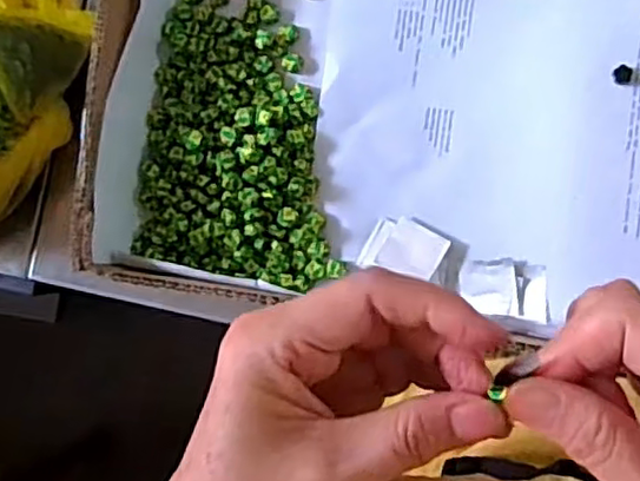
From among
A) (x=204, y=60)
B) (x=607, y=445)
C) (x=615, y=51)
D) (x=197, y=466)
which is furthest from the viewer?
(x=204, y=60)

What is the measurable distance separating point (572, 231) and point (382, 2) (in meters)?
0.18

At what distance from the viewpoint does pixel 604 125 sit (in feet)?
1.40

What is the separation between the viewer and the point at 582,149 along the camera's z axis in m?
0.43

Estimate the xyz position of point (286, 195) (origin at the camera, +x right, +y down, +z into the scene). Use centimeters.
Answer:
(-1.9, -2.9, 45.8)

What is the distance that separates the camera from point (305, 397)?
0.23 meters

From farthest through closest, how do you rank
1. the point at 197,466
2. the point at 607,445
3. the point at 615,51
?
the point at 615,51 > the point at 197,466 > the point at 607,445

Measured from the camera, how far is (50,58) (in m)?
0.48

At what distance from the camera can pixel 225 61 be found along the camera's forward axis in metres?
0.47

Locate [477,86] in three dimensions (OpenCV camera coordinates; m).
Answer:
(0.100, -0.097, 0.450)

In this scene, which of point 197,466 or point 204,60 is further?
point 204,60

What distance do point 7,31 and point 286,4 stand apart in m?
0.16

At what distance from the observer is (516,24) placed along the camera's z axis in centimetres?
44.4

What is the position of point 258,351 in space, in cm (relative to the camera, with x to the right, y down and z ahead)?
(-1.7, 3.3, 22.8)

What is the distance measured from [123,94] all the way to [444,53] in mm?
198

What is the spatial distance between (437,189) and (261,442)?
0.857 feet

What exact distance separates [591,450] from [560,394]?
0.02 metres

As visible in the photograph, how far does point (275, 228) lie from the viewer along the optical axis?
461 millimetres

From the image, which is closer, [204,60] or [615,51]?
[615,51]

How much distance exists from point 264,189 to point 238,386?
0.790ft

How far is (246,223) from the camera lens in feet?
1.51

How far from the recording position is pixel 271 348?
8.92 inches
